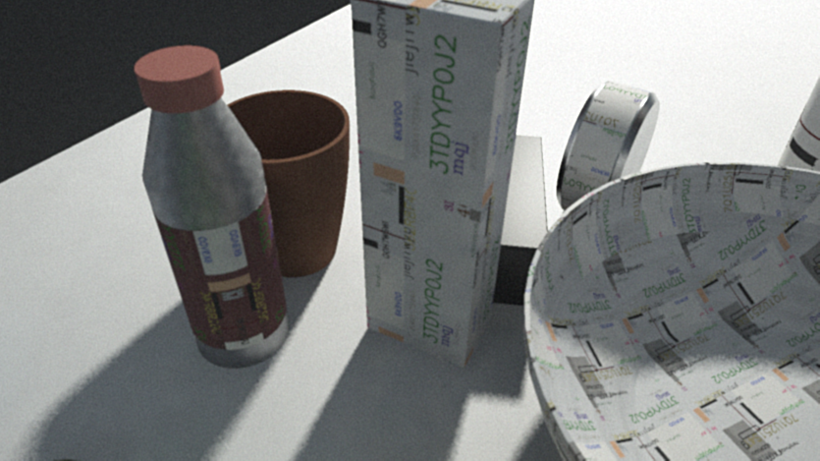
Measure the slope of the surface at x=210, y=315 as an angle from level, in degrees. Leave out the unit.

90

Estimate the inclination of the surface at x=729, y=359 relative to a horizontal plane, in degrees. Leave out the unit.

0

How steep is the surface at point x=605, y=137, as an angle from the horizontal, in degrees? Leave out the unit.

47

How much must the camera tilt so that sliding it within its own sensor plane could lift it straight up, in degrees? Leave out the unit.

40

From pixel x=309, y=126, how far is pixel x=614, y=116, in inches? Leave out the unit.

6.8

